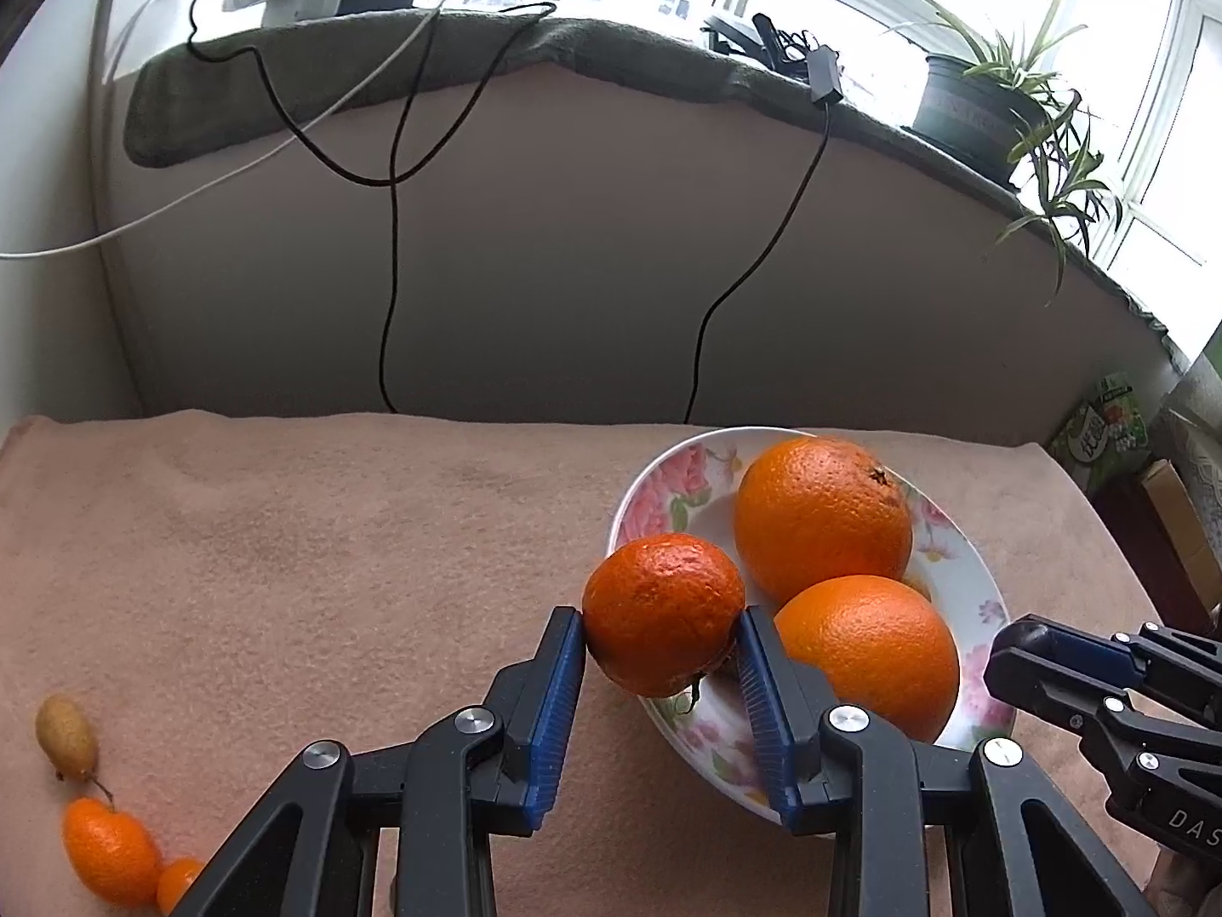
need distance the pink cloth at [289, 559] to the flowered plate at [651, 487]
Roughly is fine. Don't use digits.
Fourteen centimetres.

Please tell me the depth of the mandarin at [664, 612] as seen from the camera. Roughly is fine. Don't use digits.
Eleven centimetres.

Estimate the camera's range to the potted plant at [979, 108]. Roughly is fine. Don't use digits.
Thirty-four centimetres.

